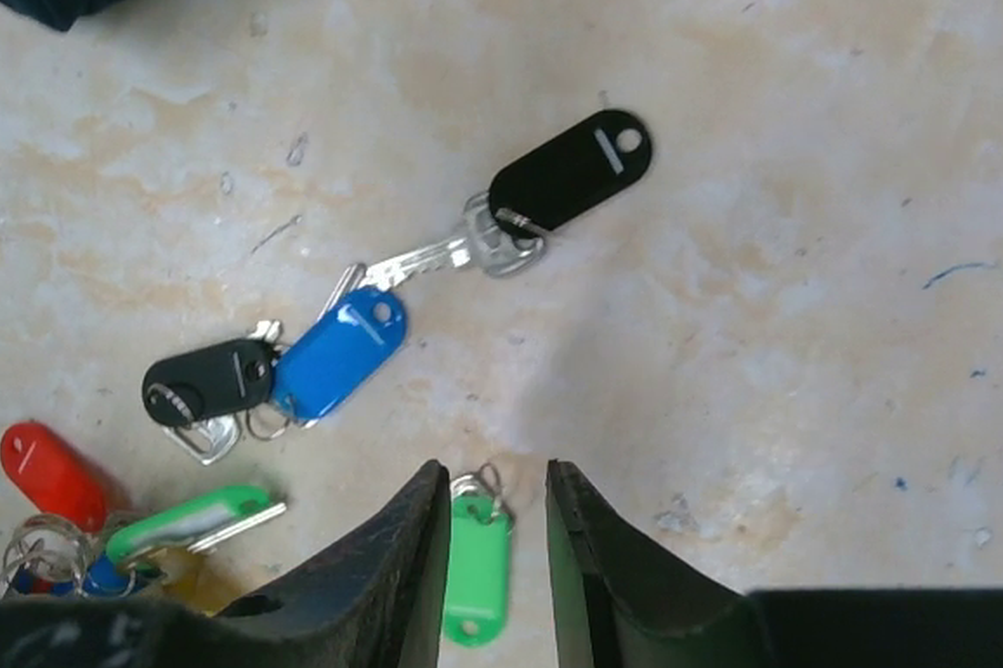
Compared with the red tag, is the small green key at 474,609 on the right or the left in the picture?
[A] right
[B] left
A
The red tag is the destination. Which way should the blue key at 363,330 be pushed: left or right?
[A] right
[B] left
B
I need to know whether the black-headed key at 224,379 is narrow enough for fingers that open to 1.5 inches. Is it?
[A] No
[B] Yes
B
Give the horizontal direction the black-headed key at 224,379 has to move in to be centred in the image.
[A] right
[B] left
A
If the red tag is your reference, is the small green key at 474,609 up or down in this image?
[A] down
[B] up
A
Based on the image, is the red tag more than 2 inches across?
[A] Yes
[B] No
B
